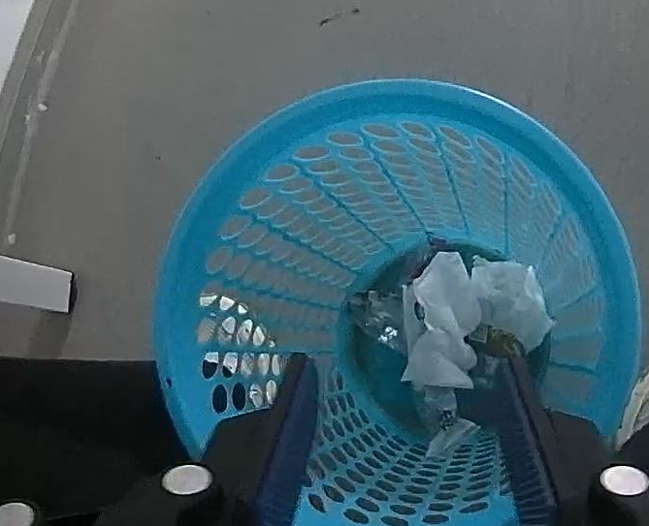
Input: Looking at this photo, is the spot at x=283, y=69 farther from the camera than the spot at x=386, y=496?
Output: yes
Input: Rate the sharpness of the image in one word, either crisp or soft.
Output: Soft
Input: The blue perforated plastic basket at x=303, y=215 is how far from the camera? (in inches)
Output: approx. 16.2 in
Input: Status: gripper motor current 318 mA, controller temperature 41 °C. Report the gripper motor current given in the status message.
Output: The gripper motor current is 318 mA.
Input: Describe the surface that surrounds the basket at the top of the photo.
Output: A plain grey floor-like surface
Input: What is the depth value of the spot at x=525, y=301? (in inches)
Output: approx. 17.6 in
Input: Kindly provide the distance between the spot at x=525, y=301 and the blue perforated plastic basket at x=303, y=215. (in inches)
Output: approx. 7.3 in
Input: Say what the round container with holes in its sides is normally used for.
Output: Holding trash
